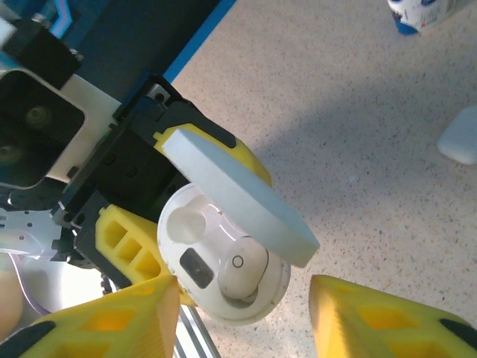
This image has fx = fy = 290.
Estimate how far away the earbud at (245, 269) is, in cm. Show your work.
True span ~ 1.5 cm
Edge pixels: (222, 259), (261, 277)
Apparent span = sqrt((261 - 222)**2 + (277 - 259)**2) = 43 px
Depth = focal length * true span / apparent span = 290 * 1.5 / 43 = 10.1 cm
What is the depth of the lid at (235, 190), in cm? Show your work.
True span ~ 5.6 cm
Edge pixels: (170, 136), (313, 255)
Apparent span = sqrt((313 - 170)**2 + (255 - 136)**2) = 186 px
Depth = focal length * true span / apparent span = 290 * 5.6 / 186 = 8.7 cm
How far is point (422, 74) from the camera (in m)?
0.356
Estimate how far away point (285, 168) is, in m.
0.417
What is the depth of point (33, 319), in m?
0.638
